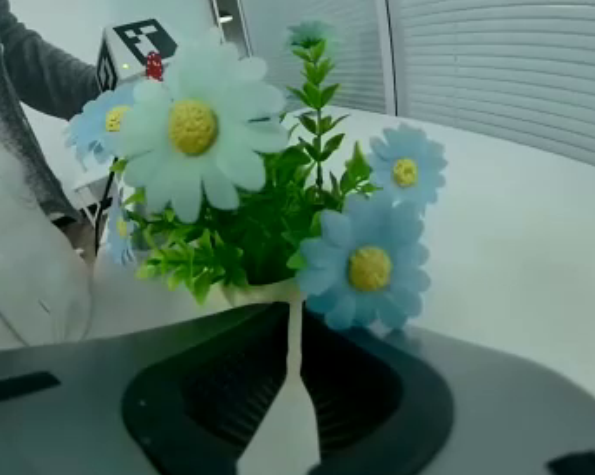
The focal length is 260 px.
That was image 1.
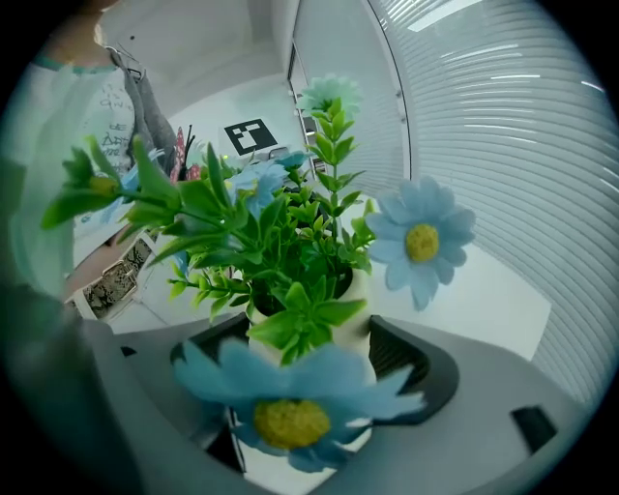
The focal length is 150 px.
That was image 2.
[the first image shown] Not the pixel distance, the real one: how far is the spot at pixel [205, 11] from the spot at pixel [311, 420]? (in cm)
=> They're about 267.8 cm apart.
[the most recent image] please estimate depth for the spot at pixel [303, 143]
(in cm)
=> Somewhere near 204.2 cm.
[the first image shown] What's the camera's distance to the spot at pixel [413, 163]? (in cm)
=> 9.3 cm from the camera.
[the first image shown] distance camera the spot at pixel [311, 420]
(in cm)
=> Approximately 14.4 cm.
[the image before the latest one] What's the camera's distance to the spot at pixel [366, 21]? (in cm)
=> 52.9 cm, roughly.
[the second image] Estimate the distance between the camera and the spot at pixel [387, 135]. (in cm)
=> 51.0 cm or so.
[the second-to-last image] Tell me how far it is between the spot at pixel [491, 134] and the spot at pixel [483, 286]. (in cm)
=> I get 43.7 cm.
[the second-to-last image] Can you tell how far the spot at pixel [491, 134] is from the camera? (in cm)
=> Looks like 43.6 cm.
